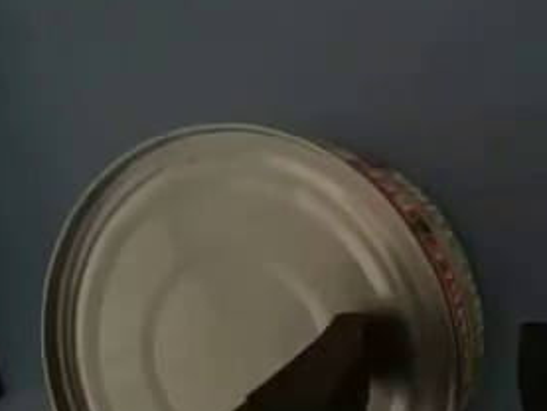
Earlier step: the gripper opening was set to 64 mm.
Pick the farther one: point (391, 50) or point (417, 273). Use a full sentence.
For point (391, 50) versus point (417, 273), the deeper object is point (391, 50).

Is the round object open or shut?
It is shut.

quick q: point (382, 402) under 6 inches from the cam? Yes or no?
Yes.

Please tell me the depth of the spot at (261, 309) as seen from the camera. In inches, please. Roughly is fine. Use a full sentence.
The depth of the spot at (261, 309) is 5 inches.

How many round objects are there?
just one

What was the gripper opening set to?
64 mm

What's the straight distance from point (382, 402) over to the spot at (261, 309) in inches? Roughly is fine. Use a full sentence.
Point (382, 402) and the spot at (261, 309) are 1 inch apart.

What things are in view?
a metal tin, dark gripper parts, a grey surface

